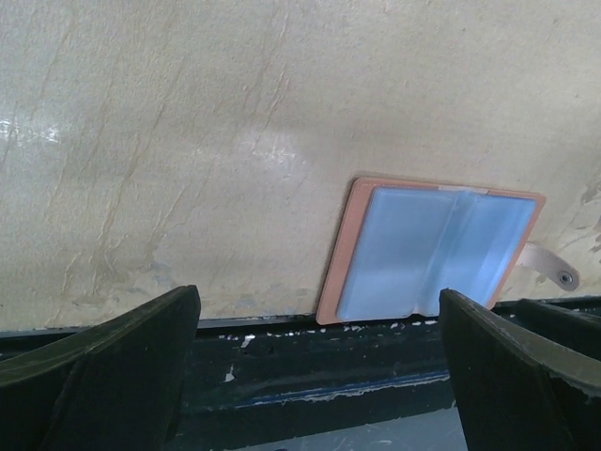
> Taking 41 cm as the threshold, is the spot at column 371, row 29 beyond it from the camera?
Nope
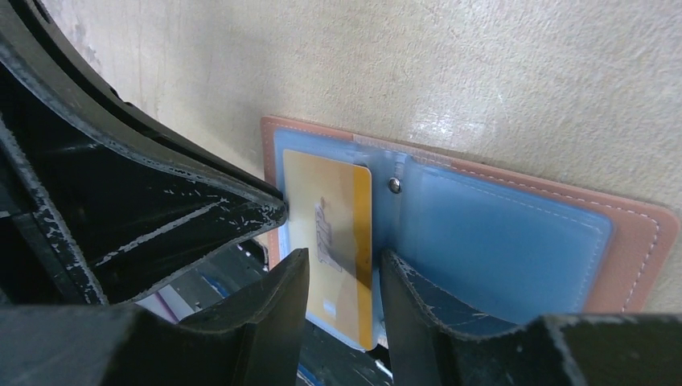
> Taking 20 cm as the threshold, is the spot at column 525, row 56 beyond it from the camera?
Nope
